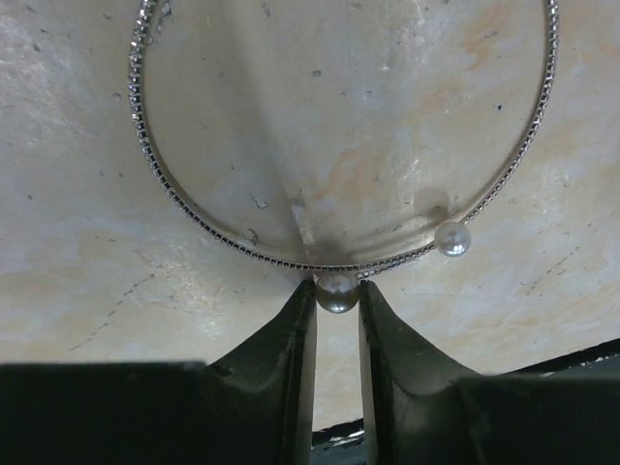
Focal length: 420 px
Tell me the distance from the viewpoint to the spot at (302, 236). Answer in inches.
5.3 in

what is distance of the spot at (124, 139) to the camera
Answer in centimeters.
10.1 cm

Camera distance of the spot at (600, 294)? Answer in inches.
7.8 in

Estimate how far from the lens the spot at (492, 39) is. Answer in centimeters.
9.8 cm

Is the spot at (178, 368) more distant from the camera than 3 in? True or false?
false

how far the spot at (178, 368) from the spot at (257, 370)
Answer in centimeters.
4.0 cm

